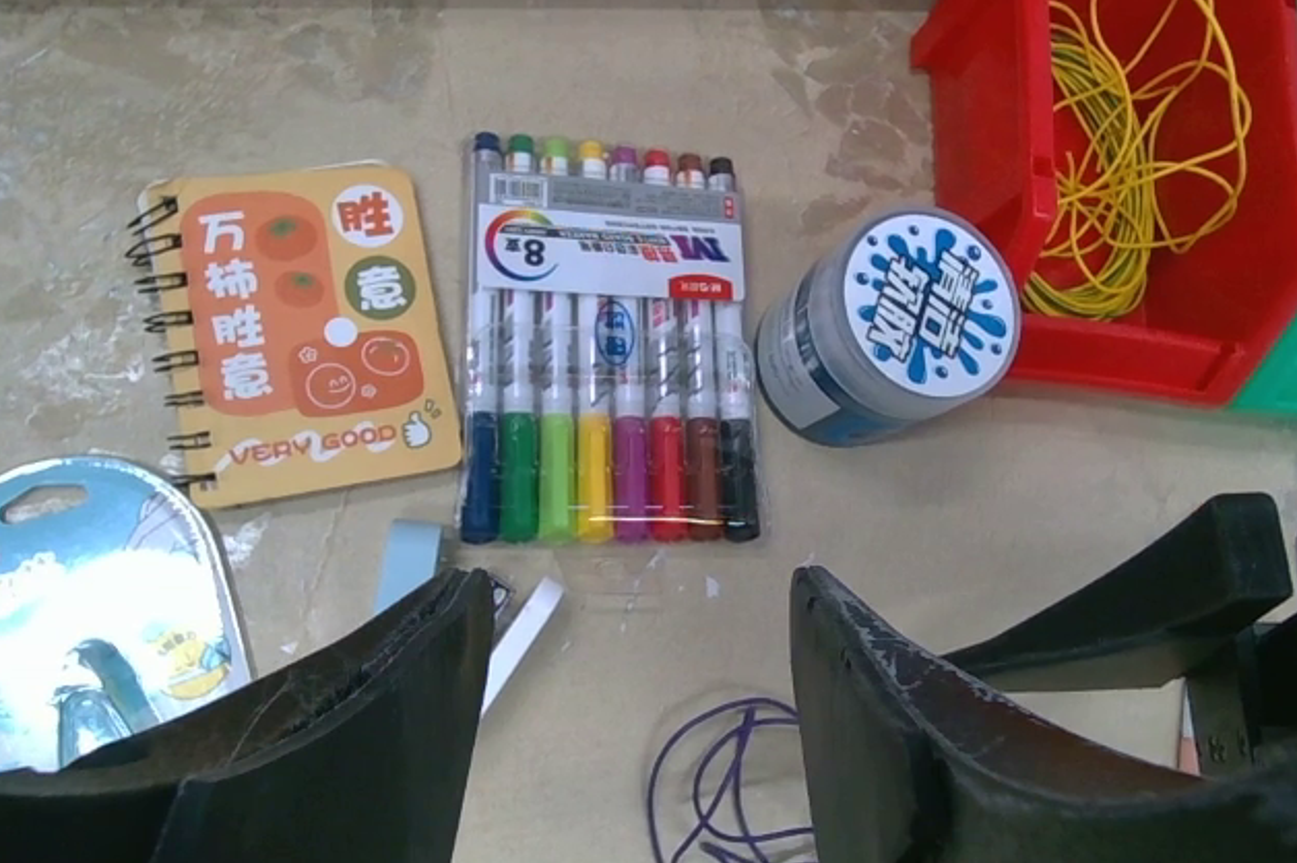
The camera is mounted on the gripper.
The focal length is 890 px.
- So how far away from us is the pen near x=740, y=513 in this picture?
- 29.9 centimetres.
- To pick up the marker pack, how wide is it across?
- 9.5 centimetres.
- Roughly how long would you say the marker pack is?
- 14.2 centimetres.
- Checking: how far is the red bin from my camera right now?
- 32.4 centimetres.
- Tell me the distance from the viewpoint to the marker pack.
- 29.7 centimetres.
